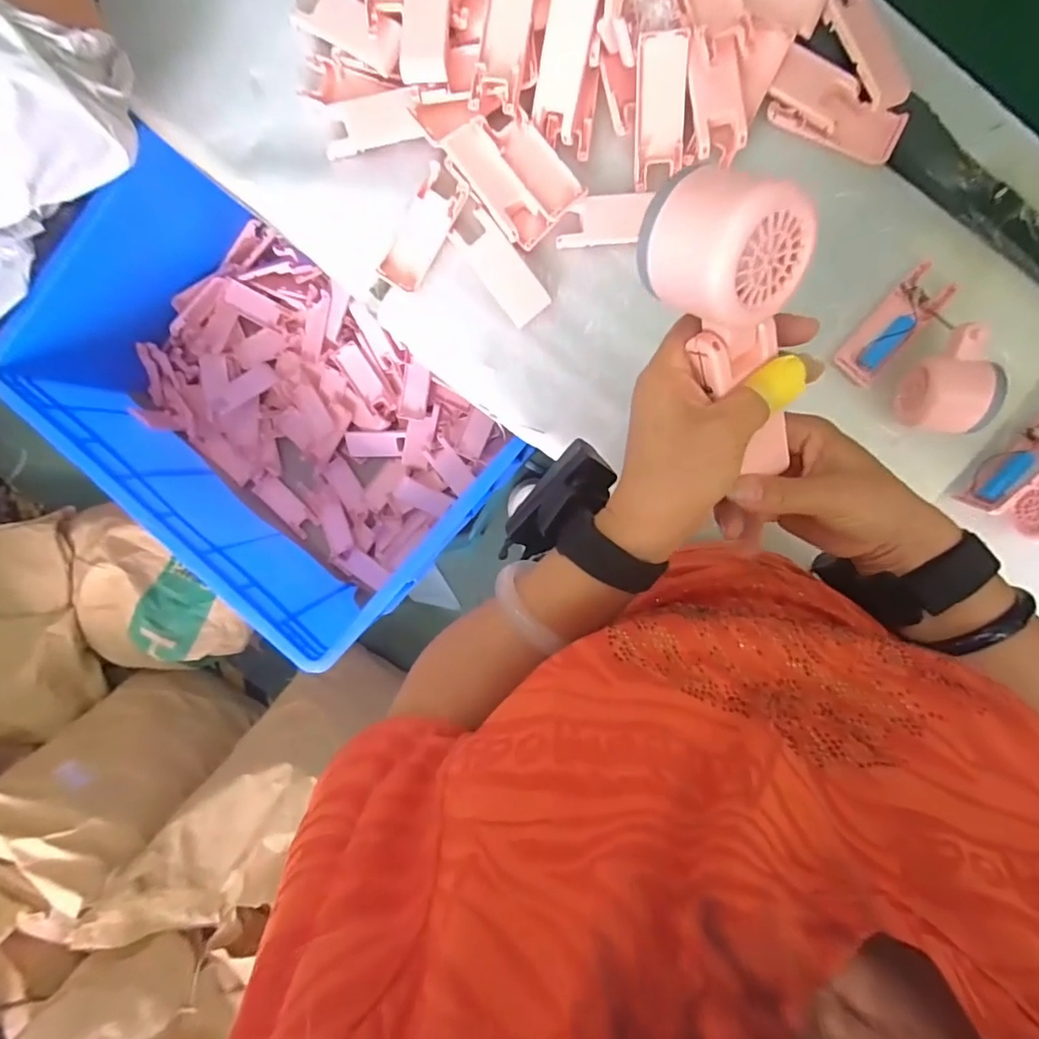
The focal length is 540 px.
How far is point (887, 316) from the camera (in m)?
0.449
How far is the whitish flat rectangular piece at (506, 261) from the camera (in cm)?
48.2
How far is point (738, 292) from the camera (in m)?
0.243
